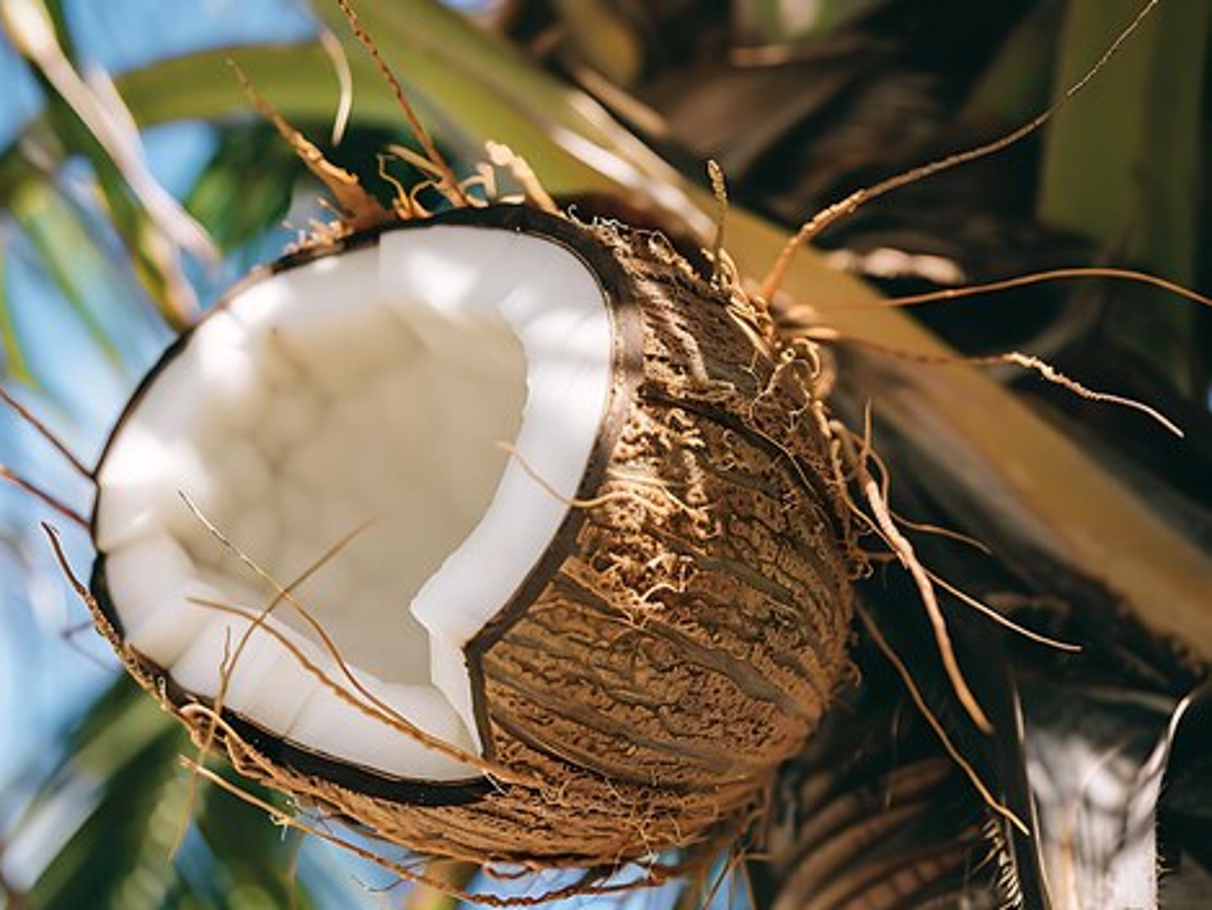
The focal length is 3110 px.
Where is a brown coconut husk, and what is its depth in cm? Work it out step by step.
Position in the image: (624, 598)
Endpoints: (474, 862), (779, 339)
Apparent size = √((779 - 474)² + (862 - 339)²) = 605 px
Actual size ≈ 9.2 cm
Depth = focal length · actual size / apparent size = 3110 · 9.2 / 605 = 47.3 cm
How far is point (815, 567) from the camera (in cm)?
48.6
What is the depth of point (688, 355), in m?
0.47
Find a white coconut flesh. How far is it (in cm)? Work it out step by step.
Position in the image: (344, 458)
Endpoints: (210, 696), (536, 236)
Apparent size = √((536 - 210)² + (696 - 236)²) = 564 px
Actual size ≈ 9.2 cm
Depth = focal length · actual size / apparent size = 3110 · 9.2 / 564 = 50.7 cm
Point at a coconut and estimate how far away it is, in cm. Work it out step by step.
Position in the image: (484, 541)
Endpoints: (102, 464), (846, 613)
Apparent size = √((846 - 102)² + (613 - 464)²) = 759 px
Actual size ≈ 11.8 cm
Depth = focal length · actual size / apparent size = 3110 · 11.8 / 759 = 48.4 cm
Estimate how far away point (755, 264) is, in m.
0.54
